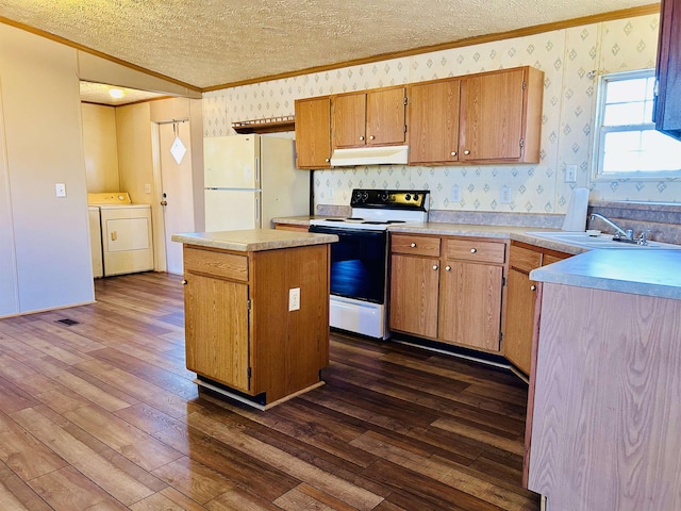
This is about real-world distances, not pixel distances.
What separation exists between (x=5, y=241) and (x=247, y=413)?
3.15 m

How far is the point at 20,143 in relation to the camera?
4.27 metres

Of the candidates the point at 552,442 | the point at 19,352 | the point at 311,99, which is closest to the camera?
the point at 552,442

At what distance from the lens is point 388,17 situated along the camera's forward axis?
11.5 ft

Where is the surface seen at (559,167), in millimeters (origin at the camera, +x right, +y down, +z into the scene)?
(1549, -622, 3422)

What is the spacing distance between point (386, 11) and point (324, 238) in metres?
1.80

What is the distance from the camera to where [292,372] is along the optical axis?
271 cm

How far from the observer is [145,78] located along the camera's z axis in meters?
5.14

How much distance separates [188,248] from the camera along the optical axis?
108 inches

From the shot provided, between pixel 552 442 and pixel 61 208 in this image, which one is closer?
pixel 552 442

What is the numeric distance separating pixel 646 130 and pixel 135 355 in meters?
3.74

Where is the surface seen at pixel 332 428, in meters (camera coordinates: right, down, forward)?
(-0.04, 0.85, 2.37)

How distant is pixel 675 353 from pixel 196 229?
5549 millimetres

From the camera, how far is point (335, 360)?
332cm

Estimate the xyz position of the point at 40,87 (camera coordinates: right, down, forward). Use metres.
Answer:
(-2.71, -1.51, 4.36)

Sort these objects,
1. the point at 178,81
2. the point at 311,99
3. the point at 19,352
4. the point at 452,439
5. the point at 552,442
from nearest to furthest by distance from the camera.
1. the point at 552,442
2. the point at 452,439
3. the point at 19,352
4. the point at 311,99
5. the point at 178,81

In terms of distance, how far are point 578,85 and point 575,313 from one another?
2.43 meters

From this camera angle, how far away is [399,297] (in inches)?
142

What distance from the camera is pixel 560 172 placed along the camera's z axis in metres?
3.42

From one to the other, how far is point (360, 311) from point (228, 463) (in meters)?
1.88

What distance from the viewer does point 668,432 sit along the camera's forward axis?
1354mm

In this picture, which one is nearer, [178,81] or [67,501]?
[67,501]

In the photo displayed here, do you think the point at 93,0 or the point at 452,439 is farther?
the point at 93,0
